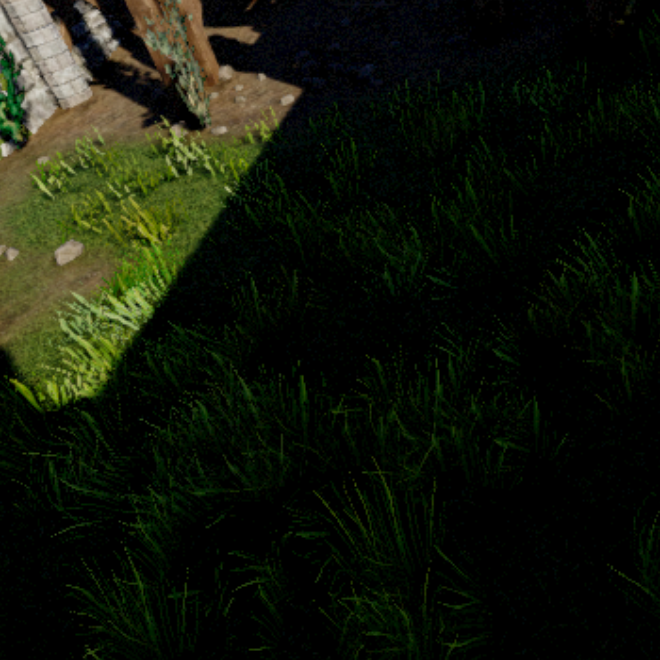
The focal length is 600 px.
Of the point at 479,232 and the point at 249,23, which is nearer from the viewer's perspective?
the point at 479,232

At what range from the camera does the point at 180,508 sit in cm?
400

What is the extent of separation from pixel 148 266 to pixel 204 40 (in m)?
5.81

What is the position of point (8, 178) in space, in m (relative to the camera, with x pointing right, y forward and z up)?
(-4.94, 9.66, 2.45)

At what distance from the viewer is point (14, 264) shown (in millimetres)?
7345

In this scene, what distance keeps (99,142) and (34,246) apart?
2.99 meters

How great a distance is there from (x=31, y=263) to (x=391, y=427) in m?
5.17

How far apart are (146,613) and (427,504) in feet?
4.90

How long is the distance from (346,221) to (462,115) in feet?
6.38

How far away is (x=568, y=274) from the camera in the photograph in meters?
4.47

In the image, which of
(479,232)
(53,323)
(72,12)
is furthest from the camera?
(72,12)

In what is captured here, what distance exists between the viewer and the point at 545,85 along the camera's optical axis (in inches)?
253

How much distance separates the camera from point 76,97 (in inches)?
438

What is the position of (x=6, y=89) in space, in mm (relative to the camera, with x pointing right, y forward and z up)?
(-5259, 9963, 4016)

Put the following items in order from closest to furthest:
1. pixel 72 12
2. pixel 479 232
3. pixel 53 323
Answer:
pixel 479 232 → pixel 53 323 → pixel 72 12

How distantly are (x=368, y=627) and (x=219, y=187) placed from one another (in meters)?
5.50

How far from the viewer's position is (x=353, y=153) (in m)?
6.41

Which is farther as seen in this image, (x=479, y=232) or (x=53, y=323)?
(x=53, y=323)

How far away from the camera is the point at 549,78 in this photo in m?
6.36

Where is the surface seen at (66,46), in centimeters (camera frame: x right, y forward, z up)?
(-472, 1073, 519)

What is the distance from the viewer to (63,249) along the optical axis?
6.98m

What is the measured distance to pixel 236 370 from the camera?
4.48m
